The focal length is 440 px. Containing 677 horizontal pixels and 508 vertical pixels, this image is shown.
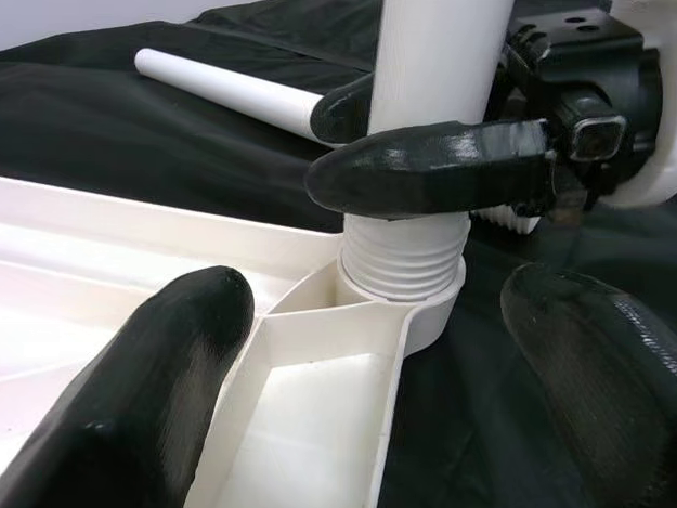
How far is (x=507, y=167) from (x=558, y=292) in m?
0.051

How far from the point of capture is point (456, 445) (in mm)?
180

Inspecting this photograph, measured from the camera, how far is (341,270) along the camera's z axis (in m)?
0.194

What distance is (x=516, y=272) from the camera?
9.9cm

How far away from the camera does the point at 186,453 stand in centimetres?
6.6

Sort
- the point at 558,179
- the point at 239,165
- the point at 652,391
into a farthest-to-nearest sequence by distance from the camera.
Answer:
the point at 239,165 > the point at 558,179 > the point at 652,391

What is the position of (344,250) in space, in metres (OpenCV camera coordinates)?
(0.003, -0.001, 0.191)

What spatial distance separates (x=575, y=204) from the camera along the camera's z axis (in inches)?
5.31

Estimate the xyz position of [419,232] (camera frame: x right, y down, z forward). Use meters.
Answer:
(0.030, -0.008, 0.160)

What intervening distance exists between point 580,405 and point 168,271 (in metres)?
0.210

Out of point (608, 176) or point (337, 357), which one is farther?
point (337, 357)

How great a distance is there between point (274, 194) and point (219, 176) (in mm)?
46

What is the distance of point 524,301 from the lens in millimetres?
91

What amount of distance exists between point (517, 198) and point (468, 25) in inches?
2.00

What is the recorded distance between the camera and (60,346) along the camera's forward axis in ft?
0.660

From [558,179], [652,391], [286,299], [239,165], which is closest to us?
[652,391]

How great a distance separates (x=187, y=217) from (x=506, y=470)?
0.617 feet

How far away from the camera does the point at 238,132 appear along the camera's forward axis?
0.354 metres

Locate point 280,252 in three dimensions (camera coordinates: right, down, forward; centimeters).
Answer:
(-3.0, -0.1, 22.8)

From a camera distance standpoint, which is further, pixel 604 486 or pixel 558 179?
pixel 558 179

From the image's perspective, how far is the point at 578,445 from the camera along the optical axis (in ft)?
0.235

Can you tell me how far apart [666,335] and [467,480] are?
12.9cm

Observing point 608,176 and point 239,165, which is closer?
point 608,176
